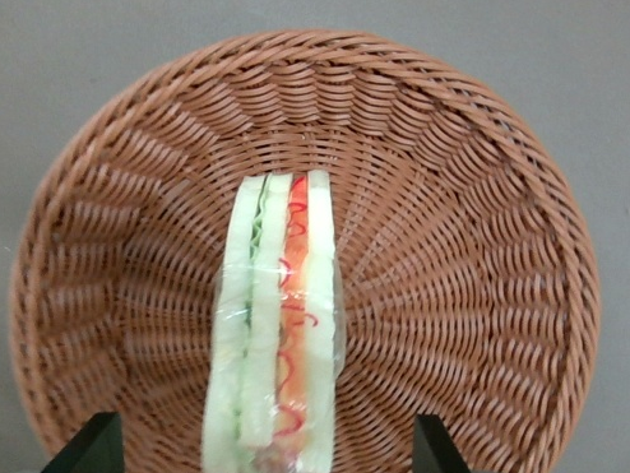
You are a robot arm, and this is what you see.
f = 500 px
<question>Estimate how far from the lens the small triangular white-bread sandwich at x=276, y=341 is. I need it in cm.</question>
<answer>19.5 cm.</answer>
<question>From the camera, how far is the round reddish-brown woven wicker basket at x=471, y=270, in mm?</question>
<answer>283 mm.</answer>
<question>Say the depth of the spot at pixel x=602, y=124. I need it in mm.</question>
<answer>293 mm.</answer>
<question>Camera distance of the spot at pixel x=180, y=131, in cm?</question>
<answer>25.1 cm.</answer>
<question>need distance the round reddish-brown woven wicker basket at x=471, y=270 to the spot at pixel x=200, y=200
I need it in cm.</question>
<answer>15.8 cm.</answer>
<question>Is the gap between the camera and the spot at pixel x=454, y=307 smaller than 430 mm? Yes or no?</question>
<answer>Yes.</answer>
